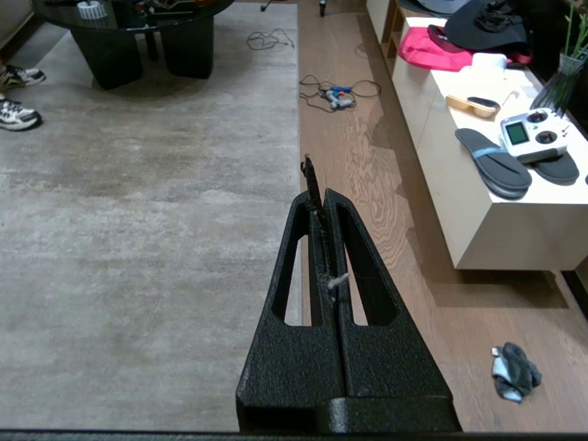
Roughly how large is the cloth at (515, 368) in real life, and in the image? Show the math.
Actual size ≈ 11.3 cm
Edge pixels: (495, 384), (528, 359)
Apparent size = sqrt((528 - 495)^2 + (384 - 359)^2) = 41 px
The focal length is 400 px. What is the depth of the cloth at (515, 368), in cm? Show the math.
Depth = focal length * actual size / apparent size = 400 * 11.3 / 41 = 110.2 cm
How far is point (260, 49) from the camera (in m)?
2.362
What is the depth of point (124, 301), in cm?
125.0
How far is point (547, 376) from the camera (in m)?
1.130
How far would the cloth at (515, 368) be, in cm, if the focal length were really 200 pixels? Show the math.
Depth = focal length * actual size / apparent size = 200 * 11.3 / 41 = 55.1 cm
